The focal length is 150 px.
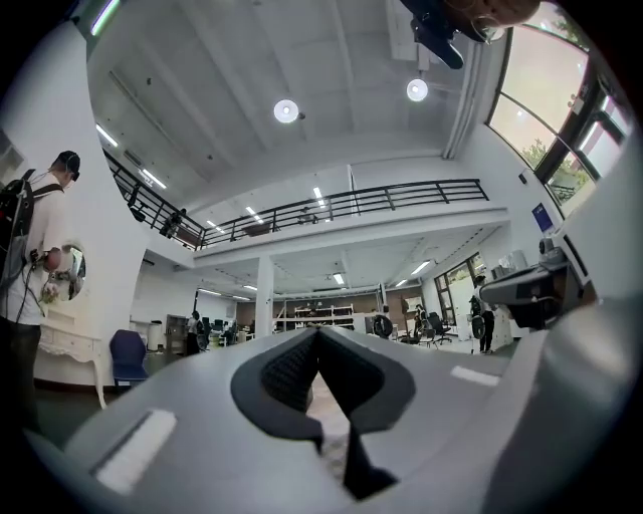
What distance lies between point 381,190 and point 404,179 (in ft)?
3.10

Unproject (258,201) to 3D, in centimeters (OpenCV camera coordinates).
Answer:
(-274.0, -246.2, 649.5)

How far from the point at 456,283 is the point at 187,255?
9042mm

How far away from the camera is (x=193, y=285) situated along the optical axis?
451.8 centimetres

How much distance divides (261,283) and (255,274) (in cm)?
234.5

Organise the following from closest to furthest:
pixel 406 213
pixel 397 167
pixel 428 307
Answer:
pixel 406 213, pixel 397 167, pixel 428 307

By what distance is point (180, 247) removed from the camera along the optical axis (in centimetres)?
306.3

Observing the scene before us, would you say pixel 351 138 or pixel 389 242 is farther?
pixel 351 138

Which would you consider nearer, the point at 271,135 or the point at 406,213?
the point at 406,213

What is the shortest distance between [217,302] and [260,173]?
6.76 meters

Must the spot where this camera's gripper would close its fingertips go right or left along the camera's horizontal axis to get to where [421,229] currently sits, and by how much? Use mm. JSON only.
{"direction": "right", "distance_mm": 1809}

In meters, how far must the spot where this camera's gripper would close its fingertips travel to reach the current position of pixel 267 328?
2.72

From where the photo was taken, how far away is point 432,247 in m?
3.68

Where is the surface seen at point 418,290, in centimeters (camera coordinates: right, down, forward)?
(499.3, 179.3, 672.9)

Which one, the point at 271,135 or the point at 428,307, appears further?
the point at 428,307

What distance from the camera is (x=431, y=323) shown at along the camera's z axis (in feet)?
14.88

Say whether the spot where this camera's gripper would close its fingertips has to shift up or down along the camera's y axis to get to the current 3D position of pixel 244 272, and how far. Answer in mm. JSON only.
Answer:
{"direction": "down", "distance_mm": 520}

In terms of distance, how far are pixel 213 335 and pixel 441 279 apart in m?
11.25

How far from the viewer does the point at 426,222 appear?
7.871 ft

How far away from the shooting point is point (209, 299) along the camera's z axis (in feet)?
21.86

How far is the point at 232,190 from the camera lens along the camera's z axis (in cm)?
444.2

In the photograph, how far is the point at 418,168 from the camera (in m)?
3.34

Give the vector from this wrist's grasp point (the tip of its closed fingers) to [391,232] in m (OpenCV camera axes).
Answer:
(1.259, -0.448, 2.382)

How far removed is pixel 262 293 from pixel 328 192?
5.29m

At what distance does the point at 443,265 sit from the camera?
204.01 inches

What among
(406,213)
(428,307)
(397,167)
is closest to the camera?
(406,213)

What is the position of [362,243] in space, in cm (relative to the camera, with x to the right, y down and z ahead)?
(77.5, -20.6, 264.7)
